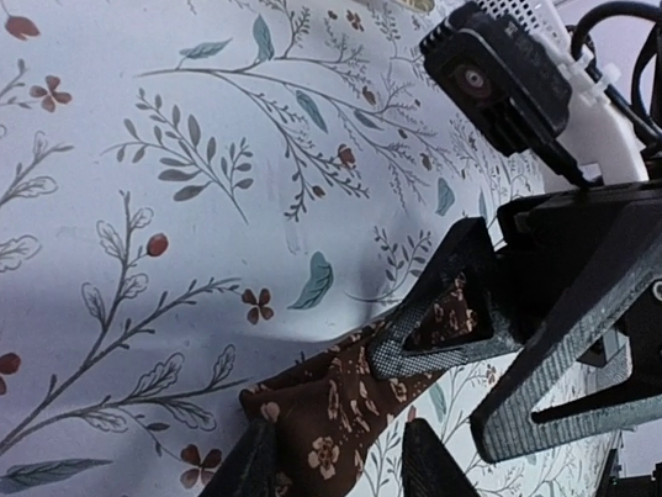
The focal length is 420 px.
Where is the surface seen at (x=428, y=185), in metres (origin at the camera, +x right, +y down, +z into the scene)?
(0.057, -0.037, 0.241)

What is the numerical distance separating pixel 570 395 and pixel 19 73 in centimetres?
47.4

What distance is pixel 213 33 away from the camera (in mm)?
149

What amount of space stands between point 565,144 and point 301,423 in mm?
132

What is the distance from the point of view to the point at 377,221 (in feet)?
0.639

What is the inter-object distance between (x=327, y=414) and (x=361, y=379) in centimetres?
3.3

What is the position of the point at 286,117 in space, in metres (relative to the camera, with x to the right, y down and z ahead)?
(-0.019, -0.054, 0.169)

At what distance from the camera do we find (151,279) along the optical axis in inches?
4.36

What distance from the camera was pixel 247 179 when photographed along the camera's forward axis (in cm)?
14.5

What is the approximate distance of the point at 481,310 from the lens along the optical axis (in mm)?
175

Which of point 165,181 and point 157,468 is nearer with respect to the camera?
point 157,468

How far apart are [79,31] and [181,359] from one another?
0.355 feet

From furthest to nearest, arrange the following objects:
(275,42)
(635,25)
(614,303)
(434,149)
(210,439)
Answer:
(635,25), (434,149), (275,42), (210,439), (614,303)

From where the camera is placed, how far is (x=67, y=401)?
85 mm

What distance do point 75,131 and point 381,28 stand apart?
0.737 feet

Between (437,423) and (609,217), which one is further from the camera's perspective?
(437,423)

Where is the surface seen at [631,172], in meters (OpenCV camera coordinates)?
(0.108, -0.026, 0.123)

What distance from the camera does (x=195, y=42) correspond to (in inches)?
5.57

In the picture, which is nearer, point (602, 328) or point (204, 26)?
point (602, 328)

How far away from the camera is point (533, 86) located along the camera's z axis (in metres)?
0.115

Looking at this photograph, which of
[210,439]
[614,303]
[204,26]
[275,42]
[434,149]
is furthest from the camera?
[434,149]

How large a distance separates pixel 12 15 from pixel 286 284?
5.12 inches

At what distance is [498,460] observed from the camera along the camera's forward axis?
0.295ft
